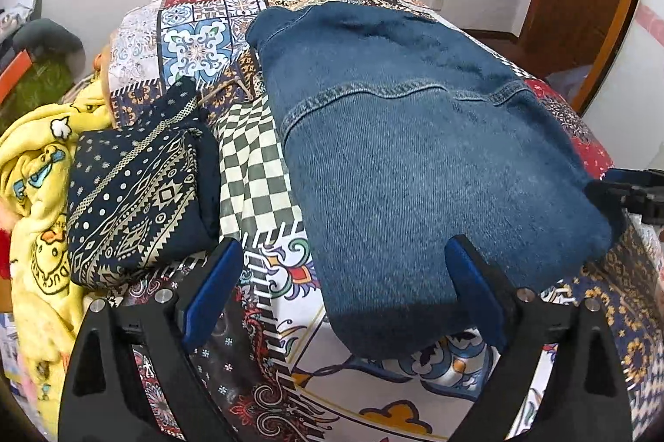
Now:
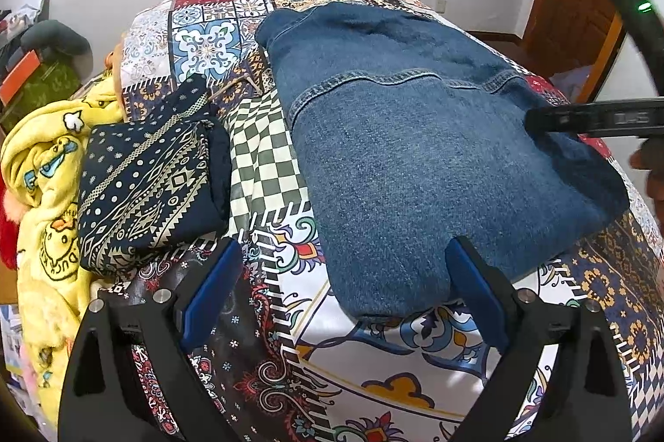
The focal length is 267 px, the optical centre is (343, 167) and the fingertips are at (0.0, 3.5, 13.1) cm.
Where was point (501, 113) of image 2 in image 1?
[509, 131]
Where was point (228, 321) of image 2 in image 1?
[222, 343]
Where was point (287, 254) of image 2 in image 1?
[280, 278]
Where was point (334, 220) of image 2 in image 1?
[332, 255]
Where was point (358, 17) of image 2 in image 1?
[356, 18]
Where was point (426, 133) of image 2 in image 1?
[433, 159]
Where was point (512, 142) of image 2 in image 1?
[521, 165]
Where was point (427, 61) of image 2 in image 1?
[431, 68]
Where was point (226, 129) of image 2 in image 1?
[215, 137]
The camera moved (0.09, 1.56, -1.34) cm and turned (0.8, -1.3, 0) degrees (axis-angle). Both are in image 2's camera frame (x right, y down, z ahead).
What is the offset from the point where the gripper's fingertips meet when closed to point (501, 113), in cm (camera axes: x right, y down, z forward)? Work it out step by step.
Match in image 1: (509, 131)
Lens distortion: too large to triangulate
Estimated depth ≈ 17.3 cm
Right of the camera ≈ 11.9 cm
Down from the camera ≈ -4.1 cm
Offset = (right, down, depth) − fingertips = (11.9, -4.1, 17.3) − (0.0, 3.5, 13.1) = (11.9, -7.6, 4.2) cm
Between the fingers? no
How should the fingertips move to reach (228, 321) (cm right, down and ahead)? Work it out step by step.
Match in image 1: (222, 343)
Lens distortion: too large to triangulate
Estimated depth ≈ 16.0 cm
Right of the camera ≈ -8.5 cm
Down from the camera ≈ 11.4 cm
Offset = (right, down, depth) − fingertips = (-8.5, 11.4, 16.0) − (0.0, 3.5, 13.1) = (-8.5, 7.9, 2.9) cm
Between the fingers? no
